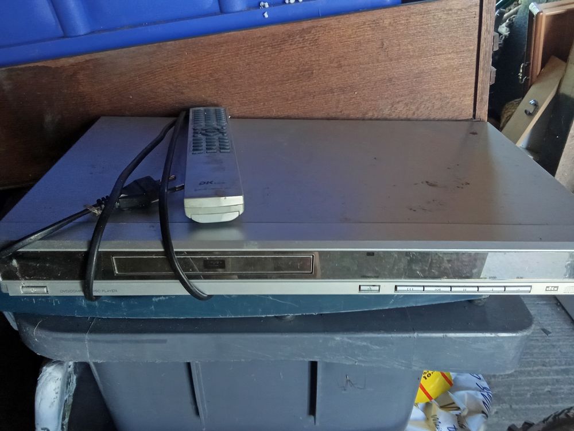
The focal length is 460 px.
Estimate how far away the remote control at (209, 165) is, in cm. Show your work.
Opposite edges: (212, 107), (212, 223)
Physical size across the view ≈ 10.1 cm
Size in pixels = 223 - 107 = 116 px
Depth = focal length * physical size / size in pixels = 460 * 10.1 / 116 = 40.1 cm
